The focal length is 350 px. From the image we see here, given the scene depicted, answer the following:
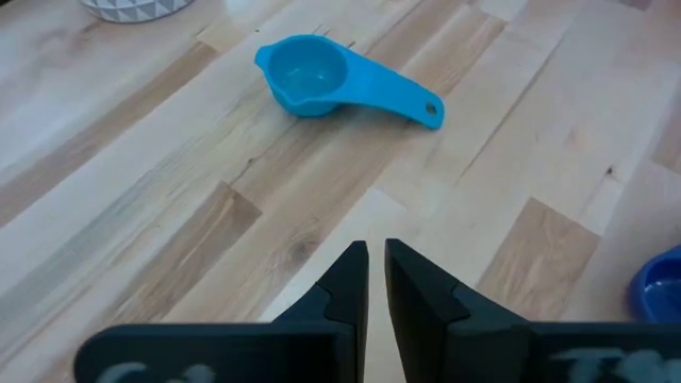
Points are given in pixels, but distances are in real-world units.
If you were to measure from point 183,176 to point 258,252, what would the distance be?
0.081 m

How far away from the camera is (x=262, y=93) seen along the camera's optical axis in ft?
0.896

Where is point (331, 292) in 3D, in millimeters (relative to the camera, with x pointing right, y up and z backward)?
(-2, -20, -70)

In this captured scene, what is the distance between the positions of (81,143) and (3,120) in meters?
0.074

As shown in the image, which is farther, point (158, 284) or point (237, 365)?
point (158, 284)

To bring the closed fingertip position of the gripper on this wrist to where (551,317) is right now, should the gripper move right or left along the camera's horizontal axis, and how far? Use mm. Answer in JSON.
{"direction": "right", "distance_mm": 107}

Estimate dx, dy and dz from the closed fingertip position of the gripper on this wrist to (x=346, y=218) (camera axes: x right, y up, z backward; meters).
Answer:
(-0.008, 0.003, -0.113)

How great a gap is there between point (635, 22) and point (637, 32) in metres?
0.013

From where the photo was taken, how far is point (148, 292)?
0.205m

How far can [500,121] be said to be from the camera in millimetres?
253

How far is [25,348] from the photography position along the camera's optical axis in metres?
0.192

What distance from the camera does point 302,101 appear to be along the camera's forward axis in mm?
227

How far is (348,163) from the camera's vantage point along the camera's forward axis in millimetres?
241

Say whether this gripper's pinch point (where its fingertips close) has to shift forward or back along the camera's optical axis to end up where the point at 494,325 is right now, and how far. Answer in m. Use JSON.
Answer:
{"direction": "back", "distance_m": 0.053}

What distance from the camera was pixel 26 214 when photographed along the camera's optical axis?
0.755ft

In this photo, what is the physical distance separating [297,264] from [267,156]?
82 mm

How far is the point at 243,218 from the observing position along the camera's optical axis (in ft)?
0.737

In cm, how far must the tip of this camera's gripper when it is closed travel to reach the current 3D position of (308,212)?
12.1

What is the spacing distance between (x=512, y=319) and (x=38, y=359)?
247 mm

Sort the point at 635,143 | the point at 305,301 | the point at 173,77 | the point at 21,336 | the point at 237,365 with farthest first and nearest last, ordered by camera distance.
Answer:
1. the point at 173,77
2. the point at 635,143
3. the point at 21,336
4. the point at 305,301
5. the point at 237,365

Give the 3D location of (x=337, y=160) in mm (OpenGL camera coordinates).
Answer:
(-4, 24, -243)

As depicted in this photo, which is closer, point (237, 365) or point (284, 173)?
point (237, 365)

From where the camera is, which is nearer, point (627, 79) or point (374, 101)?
point (374, 101)

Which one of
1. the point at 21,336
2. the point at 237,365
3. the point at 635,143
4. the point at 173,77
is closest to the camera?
the point at 237,365

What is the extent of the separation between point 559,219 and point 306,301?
0.209 metres

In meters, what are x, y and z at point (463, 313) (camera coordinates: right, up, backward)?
(0.021, -0.021, -0.061)

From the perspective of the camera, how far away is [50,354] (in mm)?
190
